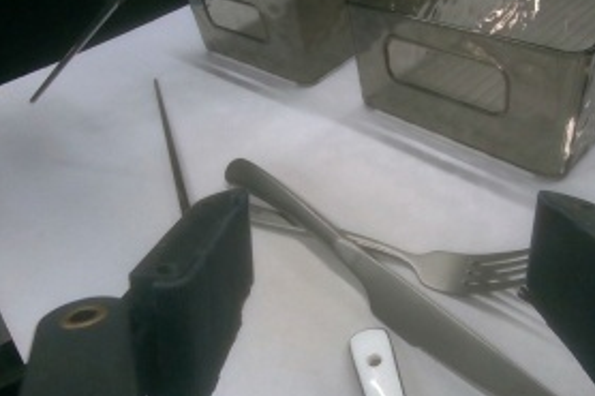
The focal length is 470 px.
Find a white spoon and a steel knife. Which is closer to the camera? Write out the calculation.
White spoon: pixel (379, 382), depth: about 17.9 cm
Steel knife: pixel (409, 311), depth: about 20.8 cm
Depths: 17.9 < 20.8
Answer: white spoon
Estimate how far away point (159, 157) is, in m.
0.331
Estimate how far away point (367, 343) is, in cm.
19.5
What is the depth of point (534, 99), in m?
0.227
